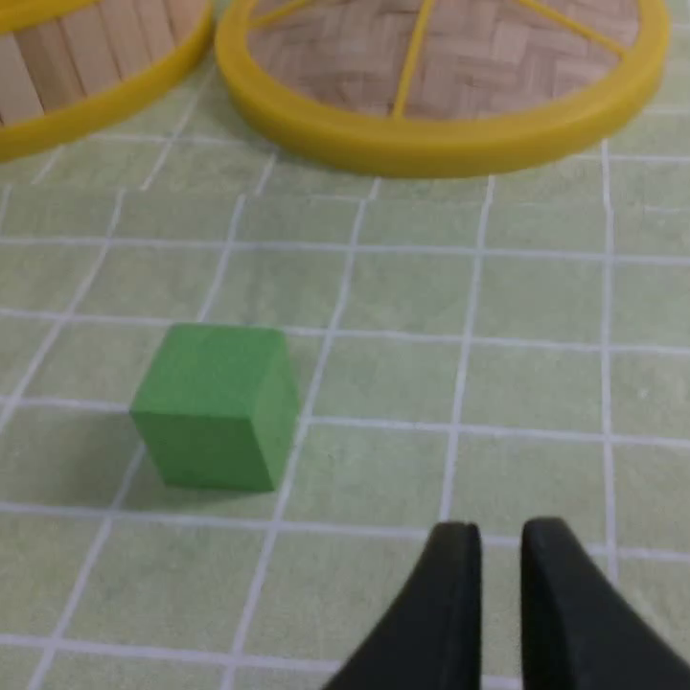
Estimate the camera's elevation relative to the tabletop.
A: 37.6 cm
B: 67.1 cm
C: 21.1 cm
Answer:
C
